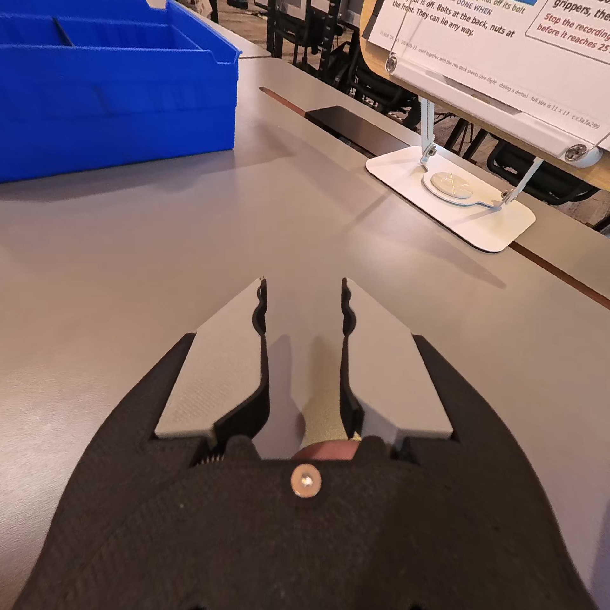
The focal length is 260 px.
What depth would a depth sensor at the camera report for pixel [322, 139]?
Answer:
~41.6 cm.
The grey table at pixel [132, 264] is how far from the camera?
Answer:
~22.2 cm.
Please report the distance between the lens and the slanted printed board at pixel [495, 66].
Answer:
~22.2 cm.
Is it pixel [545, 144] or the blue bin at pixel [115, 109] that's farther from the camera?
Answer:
The blue bin at pixel [115, 109].
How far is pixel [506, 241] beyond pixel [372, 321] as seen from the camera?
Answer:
~22.6 cm.
